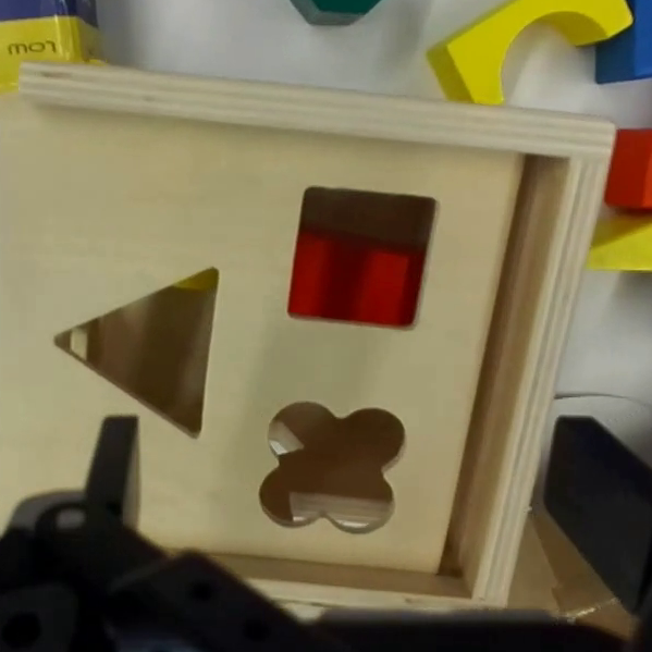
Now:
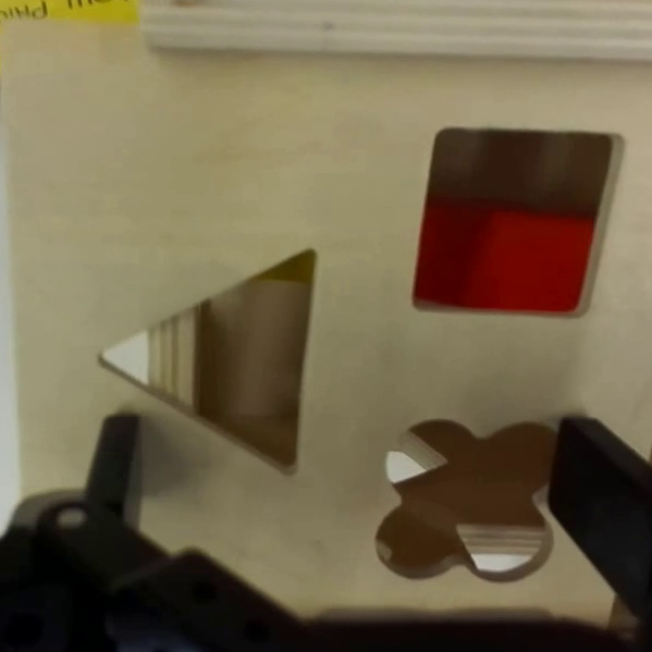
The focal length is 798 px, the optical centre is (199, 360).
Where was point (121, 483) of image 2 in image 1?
on the gripper
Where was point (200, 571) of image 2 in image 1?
on the gripper
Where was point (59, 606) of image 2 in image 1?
on the gripper
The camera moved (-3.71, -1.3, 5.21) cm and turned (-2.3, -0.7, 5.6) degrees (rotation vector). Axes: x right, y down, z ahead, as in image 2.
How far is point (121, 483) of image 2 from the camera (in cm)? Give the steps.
Match in image 1: it moves with the camera, so can't triangulate
Estimated depth: about 13.0 cm
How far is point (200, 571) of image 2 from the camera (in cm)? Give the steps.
Match in image 1: it moves with the camera, so can't triangulate
Estimated depth: about 9.8 cm
